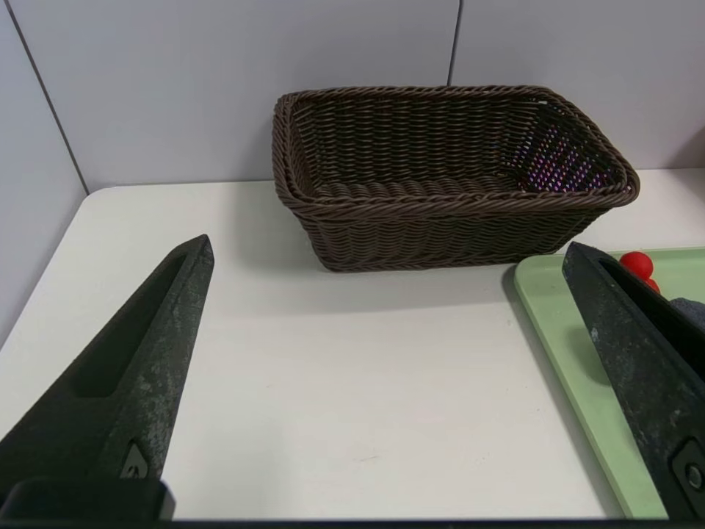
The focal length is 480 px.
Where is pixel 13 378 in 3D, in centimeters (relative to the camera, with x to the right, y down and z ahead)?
(-25.3, 8.5, 34.8)

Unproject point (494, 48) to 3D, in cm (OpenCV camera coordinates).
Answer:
(14.2, -21.6, 47.3)

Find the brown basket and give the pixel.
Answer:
(438, 221)

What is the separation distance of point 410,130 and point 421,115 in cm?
1.9

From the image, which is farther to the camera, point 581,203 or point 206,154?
point 206,154

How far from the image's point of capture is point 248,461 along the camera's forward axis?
30.5cm

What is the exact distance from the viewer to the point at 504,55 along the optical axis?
47.8 cm

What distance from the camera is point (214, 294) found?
415 millimetres

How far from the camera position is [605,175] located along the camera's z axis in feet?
1.33

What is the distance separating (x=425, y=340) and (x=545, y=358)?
0.308 ft

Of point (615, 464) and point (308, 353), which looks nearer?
point (615, 464)

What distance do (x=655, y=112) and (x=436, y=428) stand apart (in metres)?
0.46

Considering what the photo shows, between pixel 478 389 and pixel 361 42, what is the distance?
1.104ft

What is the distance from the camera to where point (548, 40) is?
472 mm

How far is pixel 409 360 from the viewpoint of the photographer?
0.37m

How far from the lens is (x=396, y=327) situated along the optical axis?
391mm

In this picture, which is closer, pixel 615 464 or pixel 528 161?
pixel 615 464

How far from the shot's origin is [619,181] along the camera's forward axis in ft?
1.26
